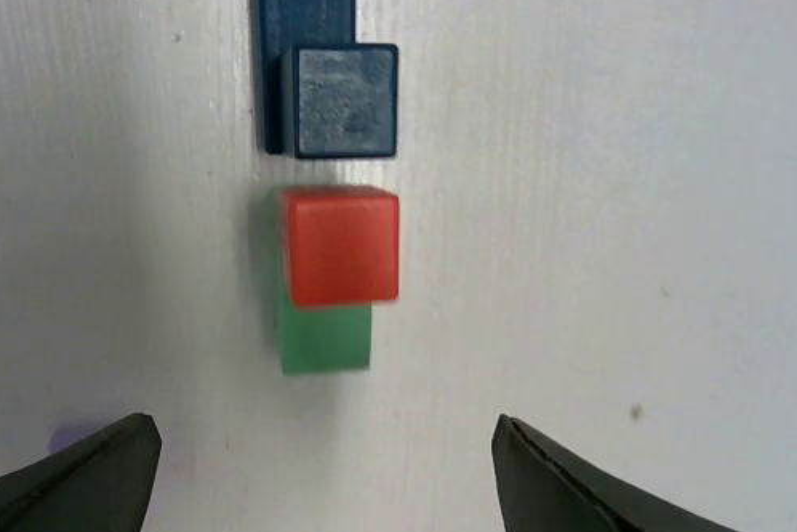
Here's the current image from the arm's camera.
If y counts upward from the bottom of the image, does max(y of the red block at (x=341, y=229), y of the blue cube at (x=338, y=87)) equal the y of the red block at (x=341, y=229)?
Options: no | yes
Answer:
no
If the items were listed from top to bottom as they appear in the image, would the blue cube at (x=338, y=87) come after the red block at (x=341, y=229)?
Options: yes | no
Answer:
no
